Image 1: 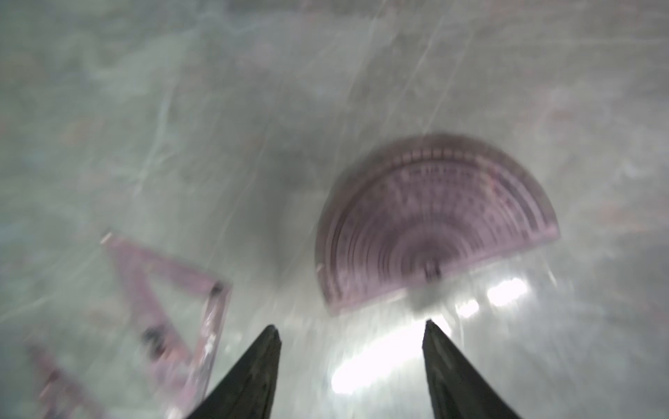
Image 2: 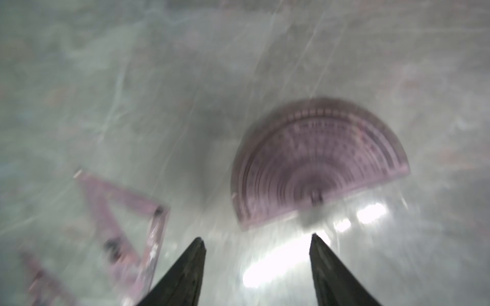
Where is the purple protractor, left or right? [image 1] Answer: right
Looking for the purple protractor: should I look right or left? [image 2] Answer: right
